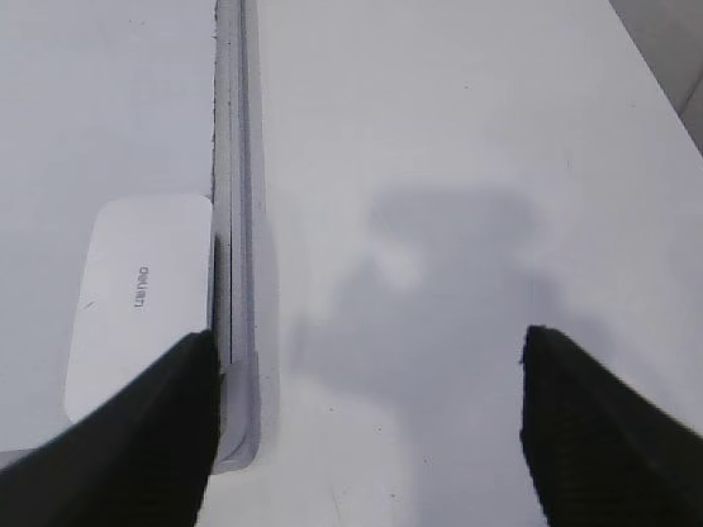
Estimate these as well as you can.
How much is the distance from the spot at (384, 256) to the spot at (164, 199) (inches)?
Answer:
5.1
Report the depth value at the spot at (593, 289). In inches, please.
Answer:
14.0
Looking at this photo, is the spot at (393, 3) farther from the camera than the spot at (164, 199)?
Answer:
yes
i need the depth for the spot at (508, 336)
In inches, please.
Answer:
13.3
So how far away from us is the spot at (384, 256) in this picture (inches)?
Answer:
14.5
